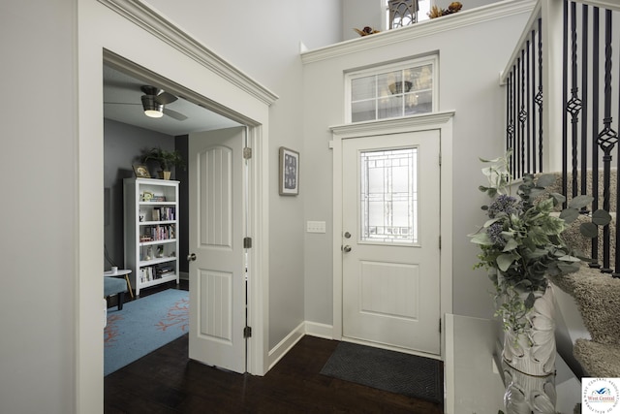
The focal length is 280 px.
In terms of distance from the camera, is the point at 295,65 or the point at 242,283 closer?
the point at 242,283

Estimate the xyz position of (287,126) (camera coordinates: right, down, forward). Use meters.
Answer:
(-0.22, -0.77, 2.68)

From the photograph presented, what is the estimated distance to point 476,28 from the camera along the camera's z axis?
239 centimetres

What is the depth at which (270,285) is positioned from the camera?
241 cm

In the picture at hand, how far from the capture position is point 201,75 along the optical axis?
1.64m

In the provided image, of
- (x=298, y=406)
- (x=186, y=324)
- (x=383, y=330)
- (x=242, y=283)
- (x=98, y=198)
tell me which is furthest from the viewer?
(x=186, y=324)

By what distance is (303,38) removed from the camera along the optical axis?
9.78 feet

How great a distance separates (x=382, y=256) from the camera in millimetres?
2703

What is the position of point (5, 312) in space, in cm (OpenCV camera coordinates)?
(-98, 34, 89)

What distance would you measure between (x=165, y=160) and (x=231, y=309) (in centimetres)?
342

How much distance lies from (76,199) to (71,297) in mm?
368

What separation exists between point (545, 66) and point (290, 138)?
1.93 meters

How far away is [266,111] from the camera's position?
7.60ft

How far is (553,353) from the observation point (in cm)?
86

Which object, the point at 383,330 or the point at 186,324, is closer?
the point at 383,330

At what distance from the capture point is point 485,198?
2340 mm

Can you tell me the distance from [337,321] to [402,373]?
30.1 inches

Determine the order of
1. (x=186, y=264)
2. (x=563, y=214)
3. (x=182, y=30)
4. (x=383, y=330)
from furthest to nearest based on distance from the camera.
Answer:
1. (x=186, y=264)
2. (x=383, y=330)
3. (x=182, y=30)
4. (x=563, y=214)

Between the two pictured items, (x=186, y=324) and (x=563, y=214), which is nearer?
(x=563, y=214)

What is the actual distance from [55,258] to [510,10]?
3.37m

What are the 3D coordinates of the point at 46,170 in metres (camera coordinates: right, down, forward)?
(-0.93, -0.13, 0.98)

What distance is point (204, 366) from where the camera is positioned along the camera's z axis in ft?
7.89

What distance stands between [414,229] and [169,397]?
238 cm
